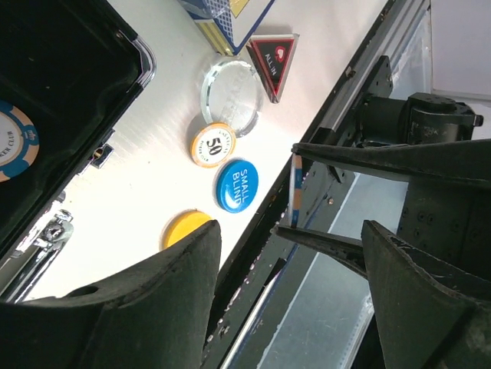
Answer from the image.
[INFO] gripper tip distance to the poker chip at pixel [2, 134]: 13.2 cm
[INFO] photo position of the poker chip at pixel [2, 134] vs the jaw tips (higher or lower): higher
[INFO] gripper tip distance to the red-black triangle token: 20.0 cm
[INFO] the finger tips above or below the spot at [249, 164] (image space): below
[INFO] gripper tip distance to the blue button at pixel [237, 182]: 16.3 cm
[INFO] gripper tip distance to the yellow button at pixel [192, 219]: 14.7 cm
